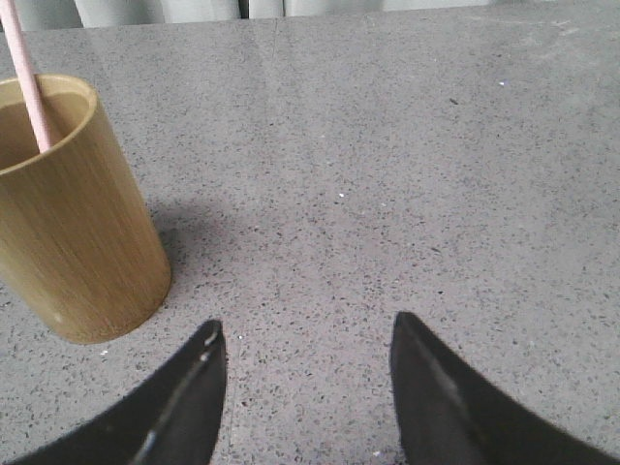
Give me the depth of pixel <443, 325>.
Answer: 10.8 in
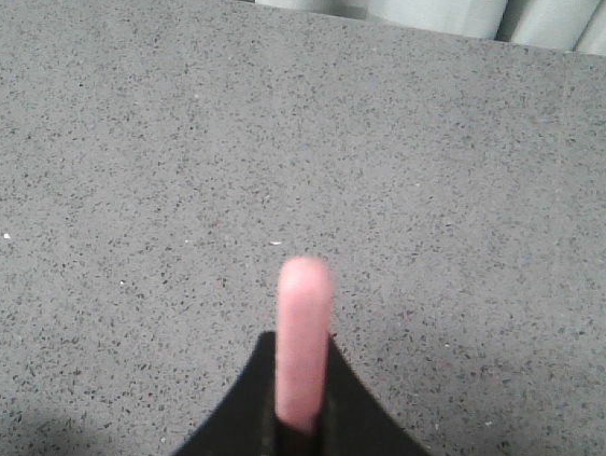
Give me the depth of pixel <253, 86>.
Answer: 14.7 in
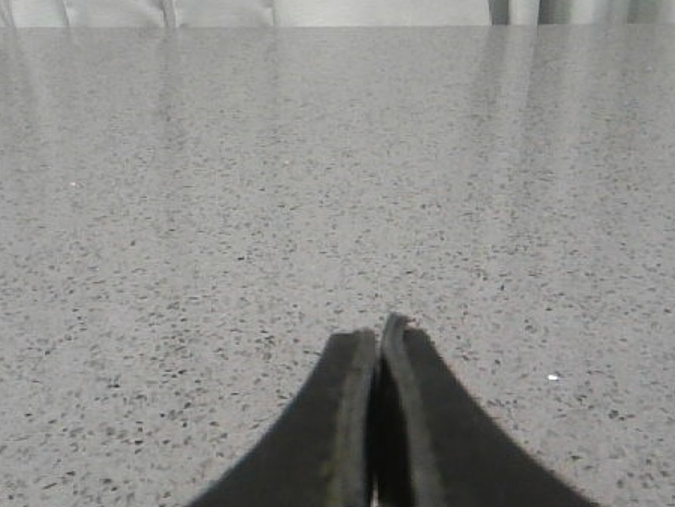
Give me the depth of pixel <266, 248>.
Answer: 12.0 in
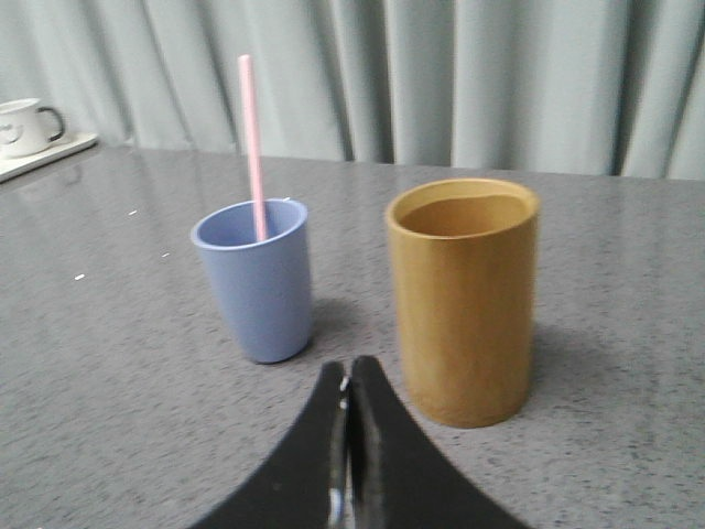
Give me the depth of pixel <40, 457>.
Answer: 13.7 in
